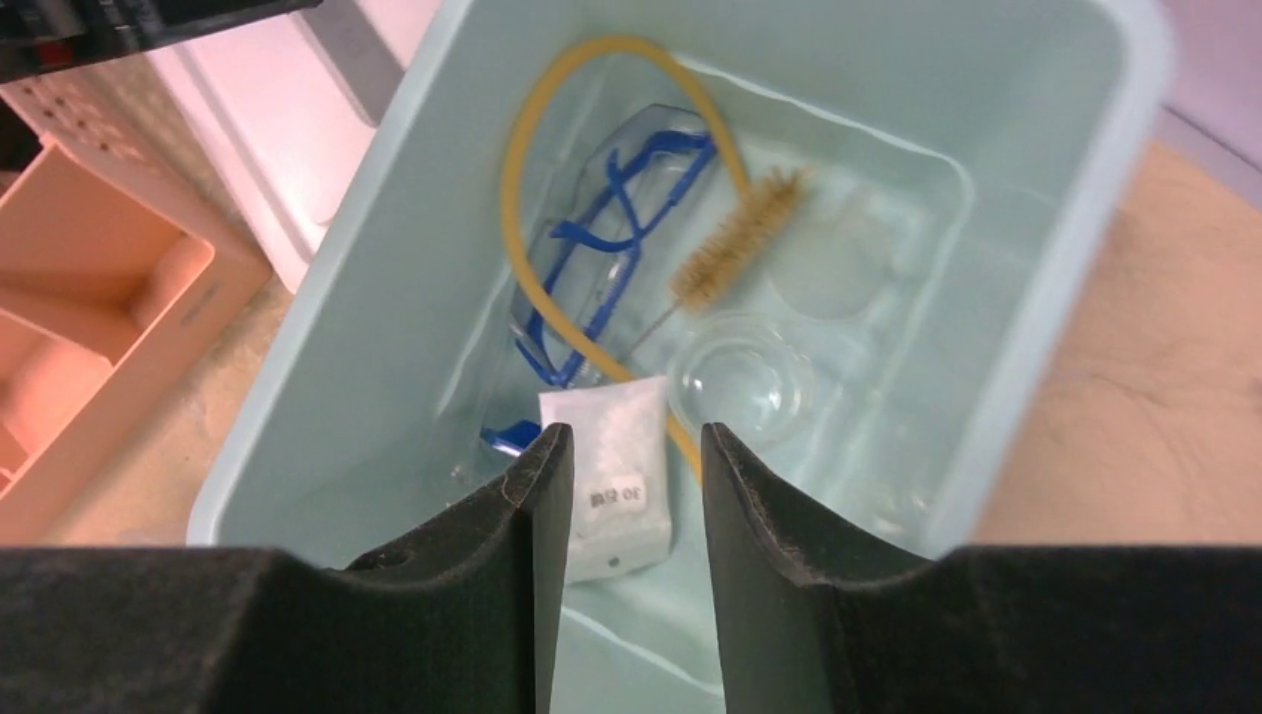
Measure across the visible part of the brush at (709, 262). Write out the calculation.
Real size ≈ 2.4 cm
Edges: (696, 250), (732, 283)
Size in the image = √((732 - 696)² + (283 - 250)²) = 49 px
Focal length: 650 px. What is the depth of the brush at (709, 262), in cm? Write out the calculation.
Depth = focal length · real size / size in the image = 650 · 2.4 / 49 = 31.8 cm
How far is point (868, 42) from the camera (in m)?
0.24
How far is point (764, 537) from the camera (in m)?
0.08
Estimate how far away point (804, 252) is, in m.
0.32
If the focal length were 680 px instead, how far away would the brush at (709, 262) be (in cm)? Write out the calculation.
Depth = focal length · real size / size in the image = 680 · 2.4 / 49 = 33.3 cm
